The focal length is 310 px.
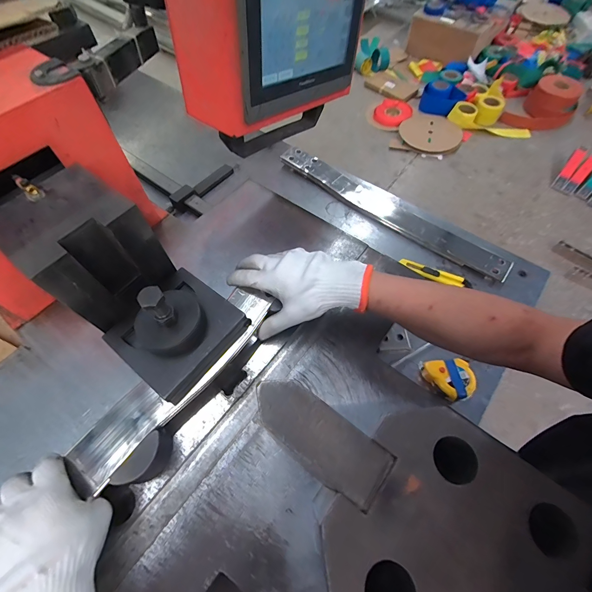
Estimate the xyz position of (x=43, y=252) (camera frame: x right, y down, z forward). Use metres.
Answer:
(-0.237, -0.041, 0.293)

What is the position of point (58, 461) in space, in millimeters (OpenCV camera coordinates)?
(-237, 165, 311)

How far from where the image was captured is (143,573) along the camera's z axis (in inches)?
11.91

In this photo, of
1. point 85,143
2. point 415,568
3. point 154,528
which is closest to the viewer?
point 415,568

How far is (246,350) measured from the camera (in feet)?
1.381

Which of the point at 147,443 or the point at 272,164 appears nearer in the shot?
the point at 147,443

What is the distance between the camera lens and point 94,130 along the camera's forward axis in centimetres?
37.5

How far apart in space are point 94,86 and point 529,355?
566 mm

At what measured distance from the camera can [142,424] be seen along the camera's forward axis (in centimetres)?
34.3

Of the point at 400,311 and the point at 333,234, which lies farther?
the point at 333,234

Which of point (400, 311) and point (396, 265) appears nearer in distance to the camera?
point (400, 311)

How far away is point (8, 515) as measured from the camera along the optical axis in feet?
0.880

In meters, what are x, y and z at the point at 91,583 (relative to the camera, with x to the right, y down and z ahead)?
(-0.174, 0.245, 0.265)

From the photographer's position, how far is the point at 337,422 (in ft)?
0.732

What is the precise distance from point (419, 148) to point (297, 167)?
203.4cm

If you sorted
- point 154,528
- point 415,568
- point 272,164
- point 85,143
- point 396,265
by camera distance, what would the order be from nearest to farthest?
1. point 415,568
2. point 154,528
3. point 85,143
4. point 396,265
5. point 272,164

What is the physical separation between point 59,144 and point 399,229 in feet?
1.974

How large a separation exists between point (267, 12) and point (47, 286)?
341mm

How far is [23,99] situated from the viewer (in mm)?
318

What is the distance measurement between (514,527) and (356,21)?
0.533m

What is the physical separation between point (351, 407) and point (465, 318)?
16.5cm

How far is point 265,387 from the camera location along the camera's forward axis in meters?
0.234

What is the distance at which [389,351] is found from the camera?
1.835 feet
